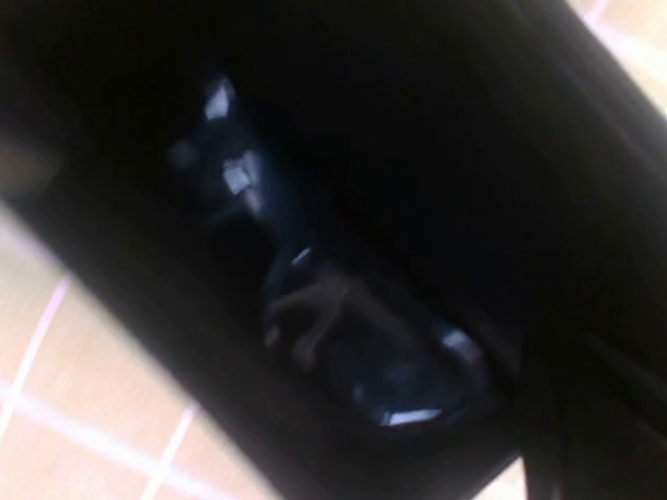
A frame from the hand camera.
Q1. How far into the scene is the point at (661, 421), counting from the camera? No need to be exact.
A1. approximately 9cm

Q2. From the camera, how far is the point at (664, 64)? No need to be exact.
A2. approximately 17cm

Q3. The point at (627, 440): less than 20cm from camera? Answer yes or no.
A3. yes

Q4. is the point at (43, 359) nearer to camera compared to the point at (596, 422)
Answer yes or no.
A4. no

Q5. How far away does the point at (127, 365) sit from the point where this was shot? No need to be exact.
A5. approximately 19cm

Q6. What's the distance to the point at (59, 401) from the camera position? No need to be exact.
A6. approximately 19cm

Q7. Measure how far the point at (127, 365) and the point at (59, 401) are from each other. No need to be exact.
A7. approximately 2cm

